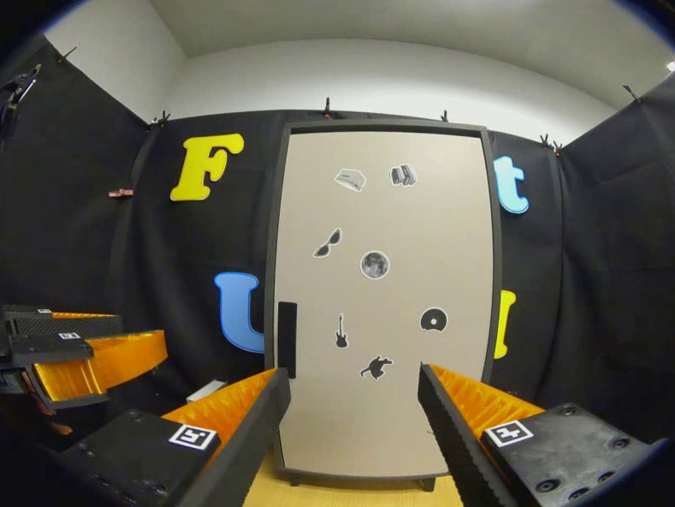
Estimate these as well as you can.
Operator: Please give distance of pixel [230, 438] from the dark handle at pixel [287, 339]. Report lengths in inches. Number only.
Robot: 13.6
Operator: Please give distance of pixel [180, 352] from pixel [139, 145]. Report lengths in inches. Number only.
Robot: 41.7
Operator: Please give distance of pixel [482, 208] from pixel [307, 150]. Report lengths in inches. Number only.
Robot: 13.1
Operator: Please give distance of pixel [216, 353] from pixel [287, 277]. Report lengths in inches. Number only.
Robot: 25.8
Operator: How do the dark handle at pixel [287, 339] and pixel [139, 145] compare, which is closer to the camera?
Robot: dark handle at pixel [287, 339]
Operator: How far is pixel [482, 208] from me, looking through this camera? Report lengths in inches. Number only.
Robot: 15.9
